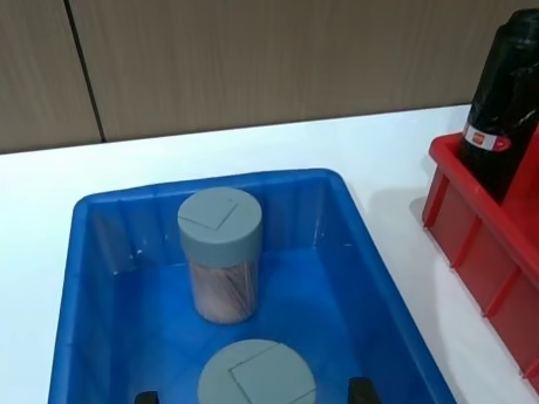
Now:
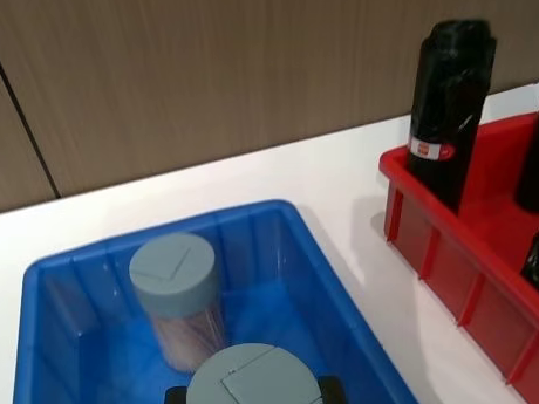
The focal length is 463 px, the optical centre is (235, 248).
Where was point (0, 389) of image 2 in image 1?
[36, 313]
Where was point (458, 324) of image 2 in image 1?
[483, 315]
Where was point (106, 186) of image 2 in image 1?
[151, 136]
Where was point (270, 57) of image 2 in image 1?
[332, 28]
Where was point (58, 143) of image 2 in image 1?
[111, 87]
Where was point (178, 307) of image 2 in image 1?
[219, 257]
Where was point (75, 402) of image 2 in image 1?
[108, 334]
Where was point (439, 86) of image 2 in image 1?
[508, 75]
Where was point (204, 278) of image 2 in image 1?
[248, 233]
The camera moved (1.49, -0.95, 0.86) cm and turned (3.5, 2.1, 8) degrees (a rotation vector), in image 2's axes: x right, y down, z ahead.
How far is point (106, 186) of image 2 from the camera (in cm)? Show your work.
Match in image 1: (151, 136)
Lens distortion: small
Corrected for the turn = (151, 136) rotated by (-3.5, -2.1, -8) degrees = (122, 179)
Shift in x = 122 - 106 = 16 px
Pixels from centre = 122 - 235 = -113 px
Depth = (focal length * move right - pixels from centre * move ahead) / shift = (463 * 1.49 - (-113) * 0.86) / 16 = (689.87 - (-97.18)) / 16 = 787.05 / 16 = 49.2 cm
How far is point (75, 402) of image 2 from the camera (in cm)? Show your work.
Match in image 1: (108, 334)
Lens distortion: small
Corrected for the turn = (108, 334) rotated by (-3.5, -2.1, -8) degrees = (103, 383)
Shift in x = 103 - 75 = 28 px
Pixels from centre = 103 - 235 = -132 px
Depth = (focal length * move right - pixels from centre * move ahead) / shift = (463 * 1.49 - (-132) * 0.86) / 28 = (689.87 - (-113.52)) / 28 = 803.39 / 28 = 28.7 cm
